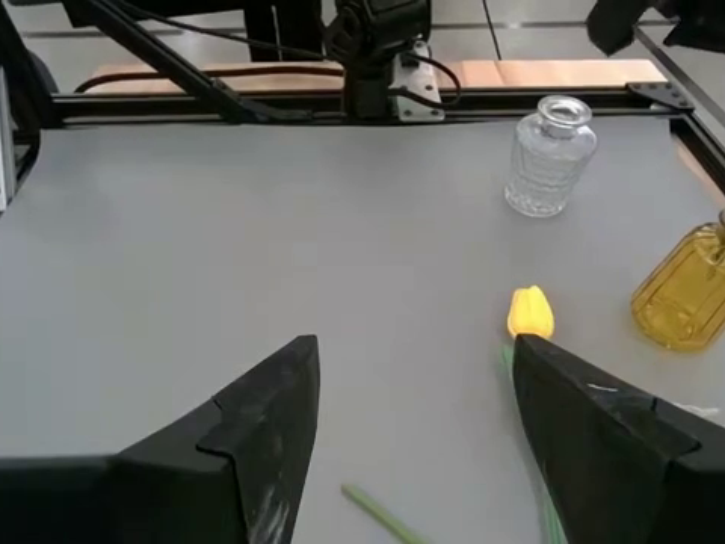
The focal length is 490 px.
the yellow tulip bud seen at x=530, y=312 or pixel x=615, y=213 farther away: pixel x=615, y=213
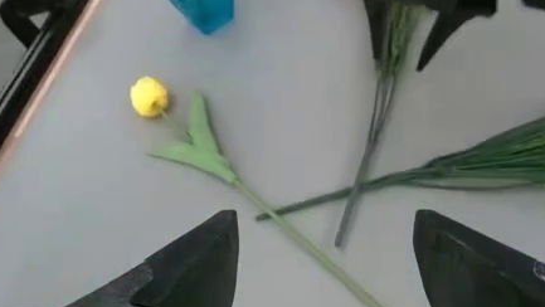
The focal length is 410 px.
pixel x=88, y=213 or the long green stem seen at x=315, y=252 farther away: pixel x=88, y=213
